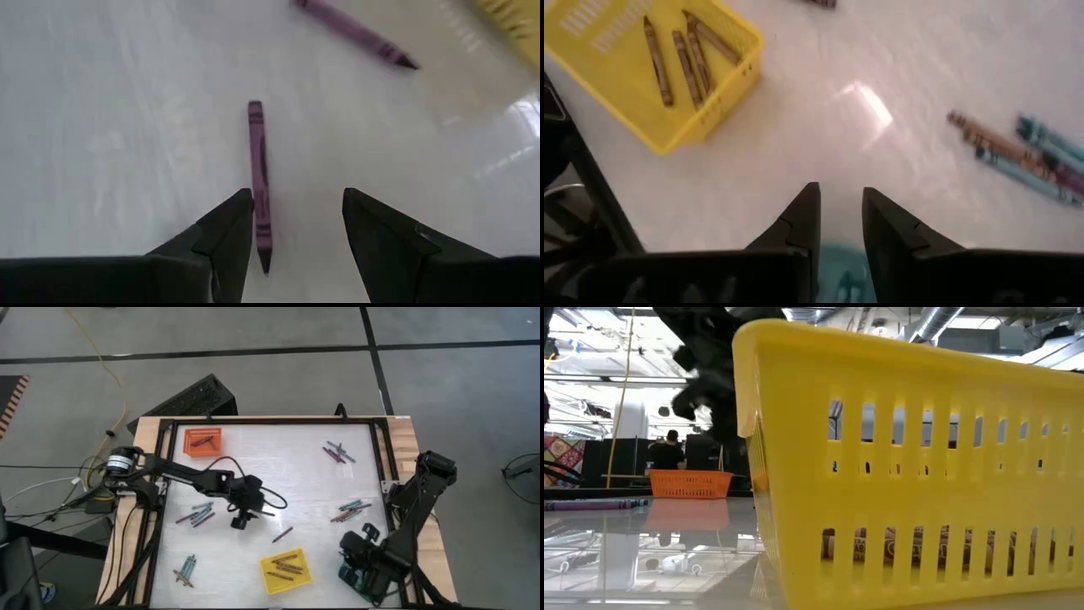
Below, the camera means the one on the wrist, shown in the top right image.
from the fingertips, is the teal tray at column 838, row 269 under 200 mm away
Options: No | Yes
Yes
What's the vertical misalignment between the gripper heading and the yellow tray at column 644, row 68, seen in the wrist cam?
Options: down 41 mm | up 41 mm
up 41 mm
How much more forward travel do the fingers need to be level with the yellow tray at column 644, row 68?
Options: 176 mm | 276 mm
176 mm
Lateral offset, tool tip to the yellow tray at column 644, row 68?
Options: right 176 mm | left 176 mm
left 176 mm
